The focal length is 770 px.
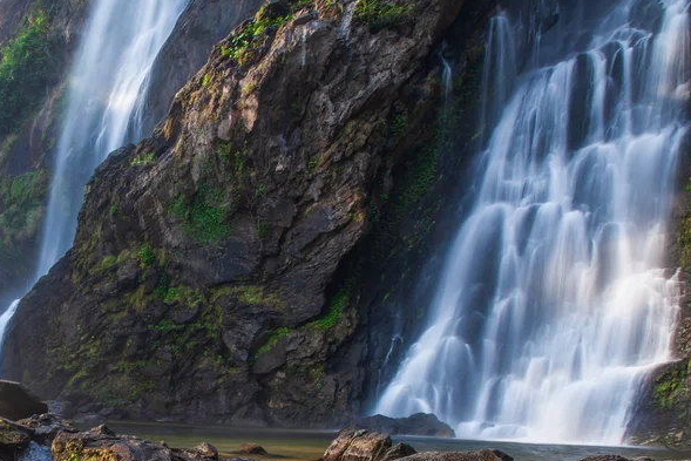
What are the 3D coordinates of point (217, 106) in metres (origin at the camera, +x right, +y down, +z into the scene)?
(-4.10, -3.99, 24.84)

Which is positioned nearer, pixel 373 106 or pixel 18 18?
pixel 373 106

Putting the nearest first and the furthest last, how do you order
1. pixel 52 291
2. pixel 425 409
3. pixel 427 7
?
1. pixel 425 409
2. pixel 427 7
3. pixel 52 291

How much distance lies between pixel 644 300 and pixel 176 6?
2750 centimetres

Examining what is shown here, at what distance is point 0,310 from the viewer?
35220 mm

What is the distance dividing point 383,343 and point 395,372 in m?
1.29

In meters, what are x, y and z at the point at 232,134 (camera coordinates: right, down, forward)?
(-3.54, -3.02, 24.34)

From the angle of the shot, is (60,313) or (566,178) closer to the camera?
(566,178)

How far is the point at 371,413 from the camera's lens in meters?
21.2

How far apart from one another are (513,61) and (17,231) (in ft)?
83.8

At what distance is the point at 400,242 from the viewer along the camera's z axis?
79.4 ft

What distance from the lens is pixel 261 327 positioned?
2335 centimetres

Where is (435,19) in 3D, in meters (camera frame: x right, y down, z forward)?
(2.75, -6.43, 23.59)

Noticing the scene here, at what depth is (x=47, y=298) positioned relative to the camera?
2838cm

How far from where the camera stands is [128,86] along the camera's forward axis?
36.6 metres

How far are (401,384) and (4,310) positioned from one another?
72.2 ft

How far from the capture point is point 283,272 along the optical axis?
77.0 feet

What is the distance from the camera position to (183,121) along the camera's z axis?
2619 cm

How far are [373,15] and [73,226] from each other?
19.3m

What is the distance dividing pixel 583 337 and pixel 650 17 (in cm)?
1081

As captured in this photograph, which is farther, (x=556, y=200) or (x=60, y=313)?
(x=60, y=313)

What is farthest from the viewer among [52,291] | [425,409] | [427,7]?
[52,291]

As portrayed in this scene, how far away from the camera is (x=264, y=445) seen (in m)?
16.0
